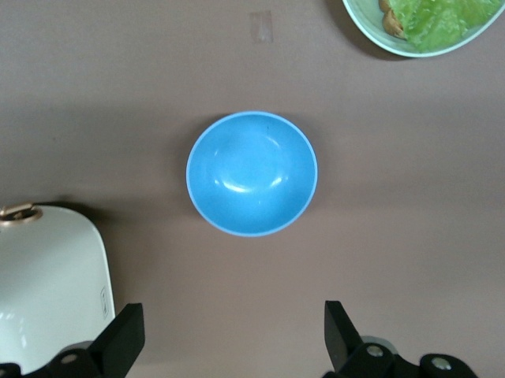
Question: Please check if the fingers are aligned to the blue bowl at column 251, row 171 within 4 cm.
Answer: No

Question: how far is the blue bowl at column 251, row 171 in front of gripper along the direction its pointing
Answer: 19.4 cm

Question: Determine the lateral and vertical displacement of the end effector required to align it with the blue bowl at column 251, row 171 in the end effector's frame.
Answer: Right: 0.6 cm, then up: 7.0 cm

